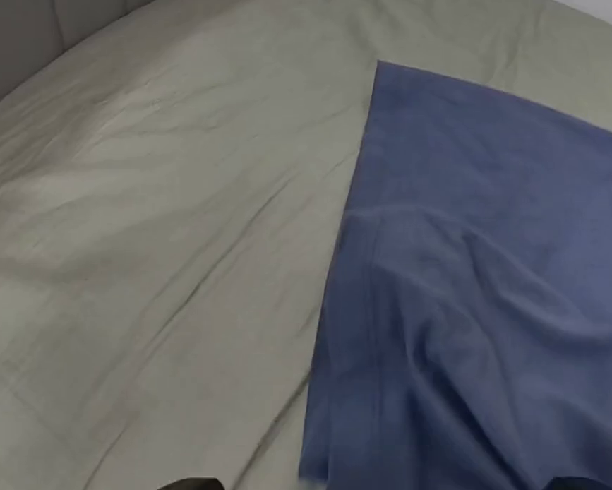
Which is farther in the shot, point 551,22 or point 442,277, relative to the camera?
point 551,22

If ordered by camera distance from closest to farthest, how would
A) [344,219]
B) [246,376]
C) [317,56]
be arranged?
[246,376] < [344,219] < [317,56]

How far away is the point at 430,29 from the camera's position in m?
0.450

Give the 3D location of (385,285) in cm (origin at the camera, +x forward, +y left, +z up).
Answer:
(19.5, -3.9, -2.0)

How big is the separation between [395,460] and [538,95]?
0.377 metres

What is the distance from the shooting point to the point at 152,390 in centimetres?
16.4

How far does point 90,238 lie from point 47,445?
12.2cm

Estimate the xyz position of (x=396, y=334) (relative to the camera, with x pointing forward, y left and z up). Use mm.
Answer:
(175, -41, -40)

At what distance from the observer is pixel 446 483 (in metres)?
0.129

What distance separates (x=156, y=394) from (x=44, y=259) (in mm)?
126

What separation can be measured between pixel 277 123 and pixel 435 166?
0.120m

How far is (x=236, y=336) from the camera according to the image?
0.180 metres

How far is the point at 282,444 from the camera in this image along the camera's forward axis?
0.478 ft

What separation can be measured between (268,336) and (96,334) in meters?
0.089

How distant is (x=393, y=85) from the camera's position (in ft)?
1.091

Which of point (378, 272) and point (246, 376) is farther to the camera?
point (378, 272)

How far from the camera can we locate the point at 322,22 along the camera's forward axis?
45.0cm

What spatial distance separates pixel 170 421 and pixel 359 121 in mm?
239

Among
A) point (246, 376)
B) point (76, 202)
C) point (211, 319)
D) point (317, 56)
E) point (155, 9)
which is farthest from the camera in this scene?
point (155, 9)

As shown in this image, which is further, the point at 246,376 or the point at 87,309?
the point at 87,309

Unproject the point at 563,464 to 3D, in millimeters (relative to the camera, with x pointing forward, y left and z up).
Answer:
(129, -109, -93)

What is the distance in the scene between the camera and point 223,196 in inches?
9.57

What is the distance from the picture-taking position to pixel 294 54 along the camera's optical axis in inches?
15.04
